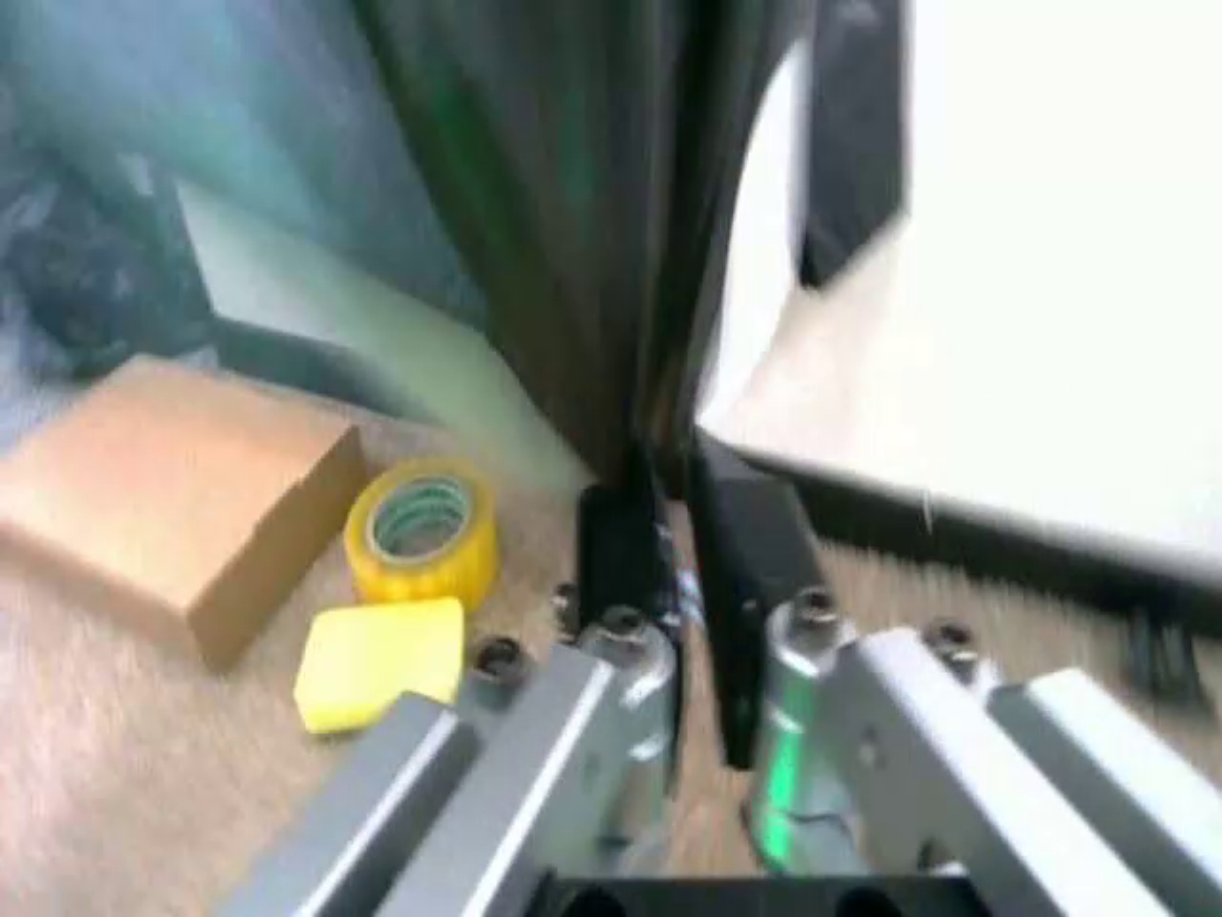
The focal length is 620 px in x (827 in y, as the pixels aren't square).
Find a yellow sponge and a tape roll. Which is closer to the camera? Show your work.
Yellow sponge: at (371, 654), depth ≈ 45.0 cm
Tape roll: at (422, 524), depth ≈ 54.4 cm
Comparison: 45.0 < 54.4
Closer to the camera: yellow sponge
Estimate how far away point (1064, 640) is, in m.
0.449
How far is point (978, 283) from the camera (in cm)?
40.2
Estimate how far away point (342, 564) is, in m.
0.543
